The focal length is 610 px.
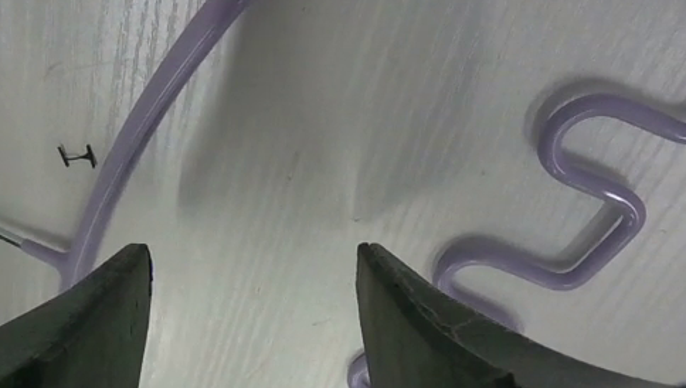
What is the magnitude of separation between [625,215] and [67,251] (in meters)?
0.149

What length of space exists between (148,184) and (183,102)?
2.7cm

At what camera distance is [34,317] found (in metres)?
0.092

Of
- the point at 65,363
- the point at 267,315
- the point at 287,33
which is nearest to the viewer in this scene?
the point at 65,363

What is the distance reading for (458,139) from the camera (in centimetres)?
14.8

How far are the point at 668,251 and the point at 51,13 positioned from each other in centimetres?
15.9

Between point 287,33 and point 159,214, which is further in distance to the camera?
point 159,214

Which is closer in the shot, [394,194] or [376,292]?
[376,292]

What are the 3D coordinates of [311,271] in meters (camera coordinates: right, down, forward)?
(-0.009, 0.021, 0.171)

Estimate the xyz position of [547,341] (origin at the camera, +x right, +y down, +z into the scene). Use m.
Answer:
(0.056, 0.042, 0.181)

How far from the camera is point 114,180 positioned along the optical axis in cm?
15.7

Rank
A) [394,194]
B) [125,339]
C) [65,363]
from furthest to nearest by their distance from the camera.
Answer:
[394,194] > [125,339] > [65,363]

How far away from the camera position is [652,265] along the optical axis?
16.5 cm

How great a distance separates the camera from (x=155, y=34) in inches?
5.32

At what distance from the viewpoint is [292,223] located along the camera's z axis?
162mm

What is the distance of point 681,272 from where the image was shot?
16.6 cm

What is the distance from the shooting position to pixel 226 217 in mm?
162

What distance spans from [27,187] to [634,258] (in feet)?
0.526

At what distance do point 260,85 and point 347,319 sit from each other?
0.076 meters

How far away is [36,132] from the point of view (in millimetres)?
150

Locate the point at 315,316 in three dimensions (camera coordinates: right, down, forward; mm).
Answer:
(-9, 36, 180)

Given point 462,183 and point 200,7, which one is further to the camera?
point 462,183

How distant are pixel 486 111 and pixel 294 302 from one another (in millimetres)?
76
